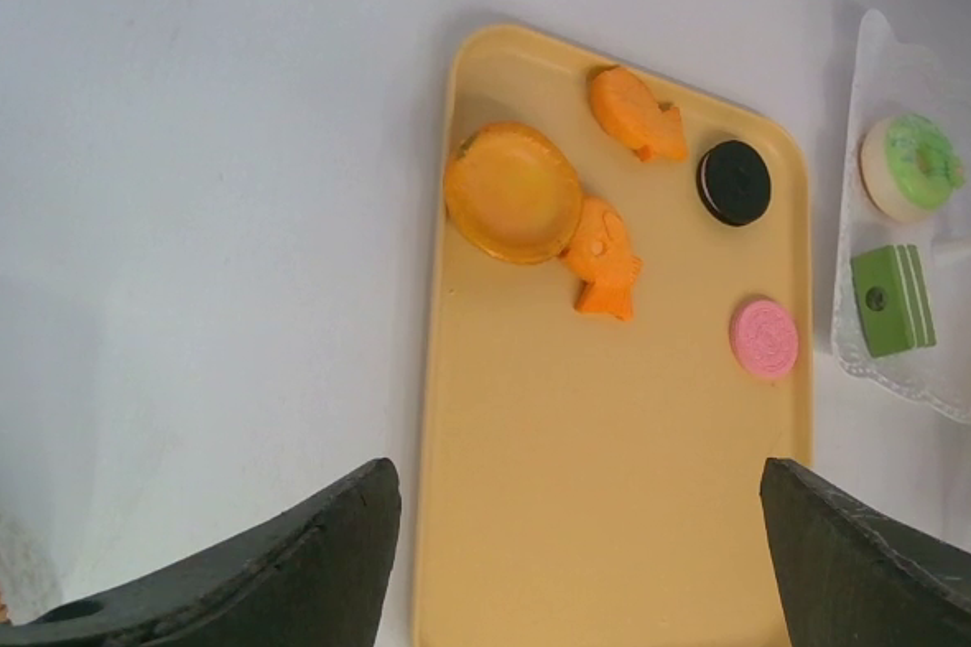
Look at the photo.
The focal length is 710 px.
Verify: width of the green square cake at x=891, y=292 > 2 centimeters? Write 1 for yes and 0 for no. 1
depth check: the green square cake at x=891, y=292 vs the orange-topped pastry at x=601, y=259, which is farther green square cake
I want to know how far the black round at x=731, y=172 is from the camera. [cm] 39.1
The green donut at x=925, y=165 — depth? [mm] 454
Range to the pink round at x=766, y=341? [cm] 39.7
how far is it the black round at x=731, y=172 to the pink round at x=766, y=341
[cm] 9.6
